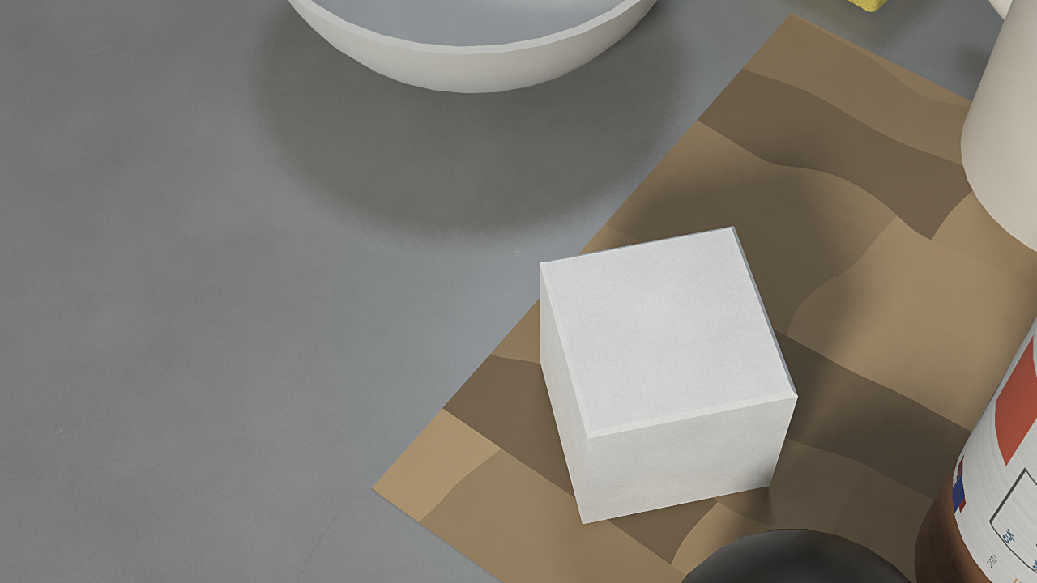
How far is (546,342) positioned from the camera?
1.200 feet

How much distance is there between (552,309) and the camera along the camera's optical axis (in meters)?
0.341

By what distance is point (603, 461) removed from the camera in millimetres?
333

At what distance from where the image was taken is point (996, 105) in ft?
1.304

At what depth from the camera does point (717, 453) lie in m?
0.343

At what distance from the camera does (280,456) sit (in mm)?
376

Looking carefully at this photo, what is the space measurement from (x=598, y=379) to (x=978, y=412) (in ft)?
0.397

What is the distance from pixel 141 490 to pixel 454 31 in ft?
0.605

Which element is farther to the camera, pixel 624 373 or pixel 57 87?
pixel 57 87

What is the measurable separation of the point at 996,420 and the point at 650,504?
0.331ft

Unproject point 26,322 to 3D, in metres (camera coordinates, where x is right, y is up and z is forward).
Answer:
(-0.145, -0.009, 0.402)

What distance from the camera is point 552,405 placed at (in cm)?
38.0

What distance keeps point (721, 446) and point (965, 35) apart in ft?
0.654

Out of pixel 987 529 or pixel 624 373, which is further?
pixel 624 373

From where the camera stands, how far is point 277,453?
1.235ft

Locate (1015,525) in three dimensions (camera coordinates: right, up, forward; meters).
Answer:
(0.106, -0.050, 0.290)

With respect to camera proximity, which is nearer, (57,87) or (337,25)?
(337,25)

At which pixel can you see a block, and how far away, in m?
(662, 373), 0.329 m
